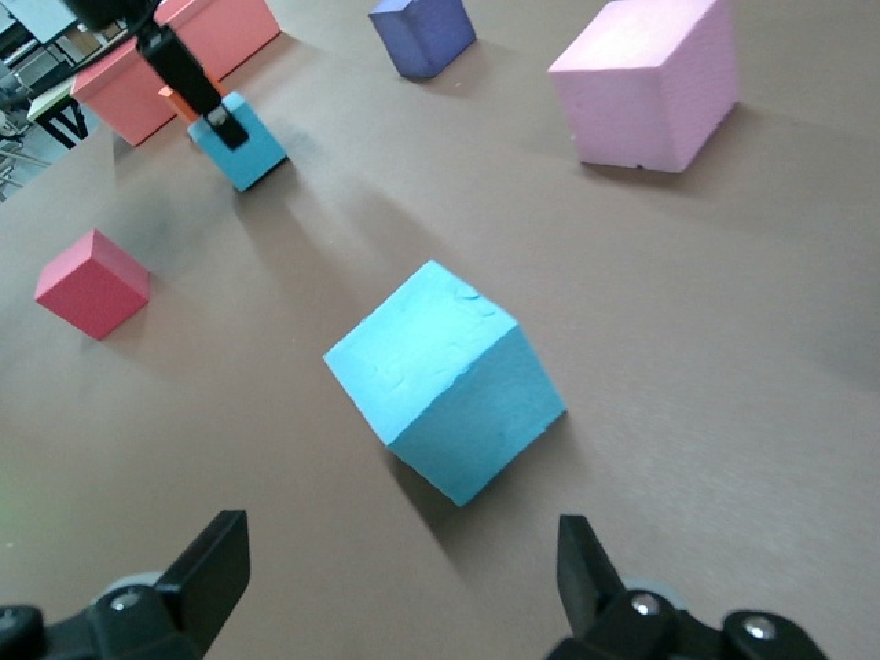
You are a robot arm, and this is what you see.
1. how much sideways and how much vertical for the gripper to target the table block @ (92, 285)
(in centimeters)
28.7cm to the left, then 6.6cm up
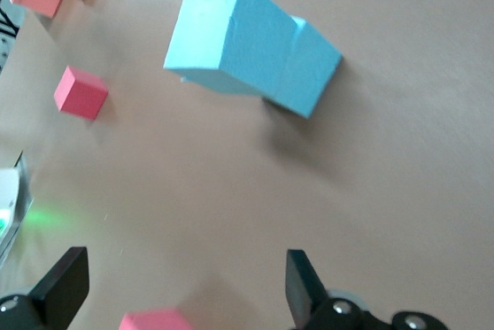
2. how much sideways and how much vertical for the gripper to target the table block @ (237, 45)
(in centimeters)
2.7cm to the right, then 10.8cm up
